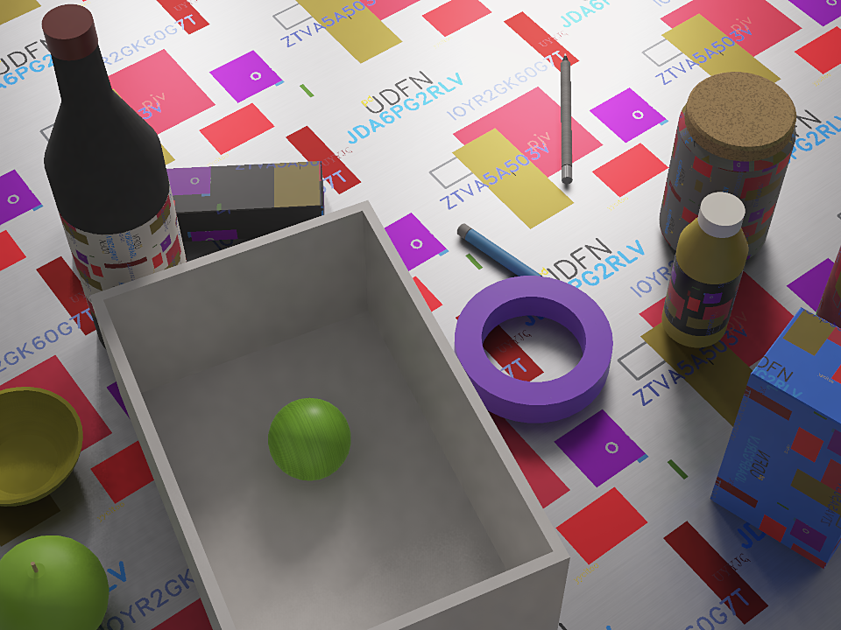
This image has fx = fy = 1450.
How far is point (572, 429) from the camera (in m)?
1.036
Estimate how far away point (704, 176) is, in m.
1.043
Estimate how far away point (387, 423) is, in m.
1.035
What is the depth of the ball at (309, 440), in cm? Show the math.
Physical span ≈ 5.5 cm
Opposite edges: (309, 398), (309, 480)
Span in the image = 480 - 398 = 82 px
Depth = focal length · physical span / span in the image = 1450 · 5.5 / 82 = 97.3 cm
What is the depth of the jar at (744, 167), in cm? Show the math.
Physical span ≈ 8.1 cm
Opposite edges: (672, 153), (784, 176)
Span in the image = √((784 - 672)² + (176 - 153)²) = 114 px
Depth = focal length · physical span / span in the image = 1450 · 8.1 / 114 = 103.0 cm
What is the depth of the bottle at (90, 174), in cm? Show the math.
Physical span ≈ 7.4 cm
Opposite edges: (51, 187), (162, 152)
Span in the image = √((162 - 51)² + (187 - 152)²) = 116 px
Depth = focal length · physical span / span in the image = 1450 · 7.4 / 116 = 92.5 cm
